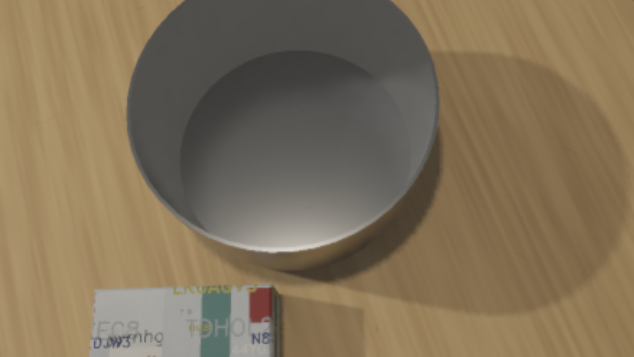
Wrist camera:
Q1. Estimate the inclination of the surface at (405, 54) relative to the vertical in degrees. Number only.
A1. 2

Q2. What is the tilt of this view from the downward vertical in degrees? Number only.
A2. 19

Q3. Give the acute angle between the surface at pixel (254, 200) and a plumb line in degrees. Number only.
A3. 90

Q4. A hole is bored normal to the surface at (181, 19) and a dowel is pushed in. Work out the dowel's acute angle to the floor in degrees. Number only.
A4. 1

